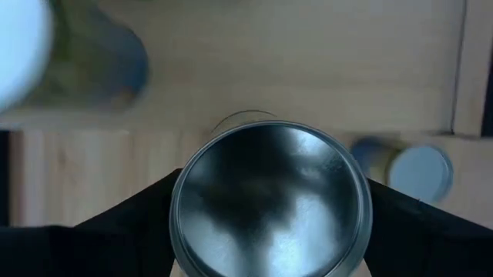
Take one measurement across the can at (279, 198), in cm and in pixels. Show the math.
Real size ≈ 6.6 cm
Edges: (172, 198), (370, 198)
Size in pixels = 370 - 172 = 198 px
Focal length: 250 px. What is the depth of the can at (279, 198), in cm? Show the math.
Depth = focal length * real size / size in pixels = 250 * 6.6 / 198 = 8.3 cm
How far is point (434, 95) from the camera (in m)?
0.193
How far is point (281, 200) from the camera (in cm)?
8.8
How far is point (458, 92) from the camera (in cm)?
18.6
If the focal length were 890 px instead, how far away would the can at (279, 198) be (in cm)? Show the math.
Depth = focal length * real size / size in pixels = 890 * 6.6 / 198 = 29.7 cm
